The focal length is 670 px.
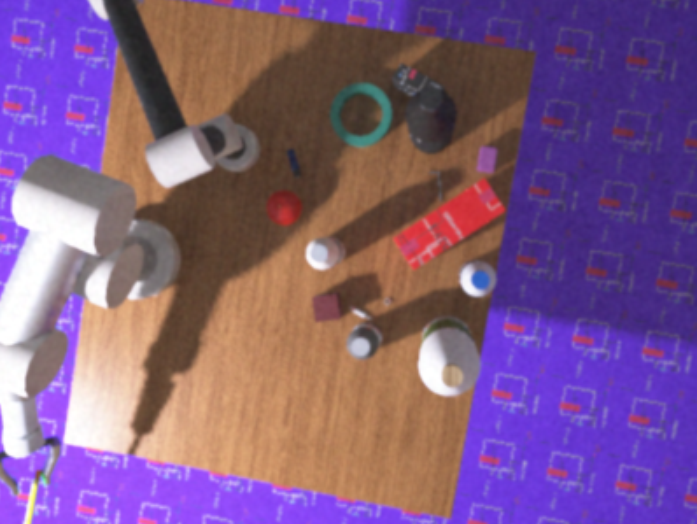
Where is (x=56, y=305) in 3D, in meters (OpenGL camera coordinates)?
(-0.426, -0.064, -1.004)

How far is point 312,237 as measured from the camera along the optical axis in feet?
4.002

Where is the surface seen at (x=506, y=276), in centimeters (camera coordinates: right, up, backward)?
(43.7, -3.9, -184.3)

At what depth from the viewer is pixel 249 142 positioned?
3.909 feet

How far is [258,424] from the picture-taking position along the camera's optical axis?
1246 mm

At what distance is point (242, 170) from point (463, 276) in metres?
0.440

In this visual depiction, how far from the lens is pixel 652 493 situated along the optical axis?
1.816 metres

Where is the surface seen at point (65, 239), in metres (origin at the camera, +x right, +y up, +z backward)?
(-0.387, 0.031, -0.943)

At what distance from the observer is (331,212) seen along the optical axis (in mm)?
1213

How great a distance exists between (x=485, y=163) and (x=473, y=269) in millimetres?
192

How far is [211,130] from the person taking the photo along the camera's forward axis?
1.021 meters

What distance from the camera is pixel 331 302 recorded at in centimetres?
117.5

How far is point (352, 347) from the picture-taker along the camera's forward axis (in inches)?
43.55

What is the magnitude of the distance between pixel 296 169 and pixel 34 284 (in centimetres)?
46.6

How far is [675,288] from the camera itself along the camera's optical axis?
1.788 meters
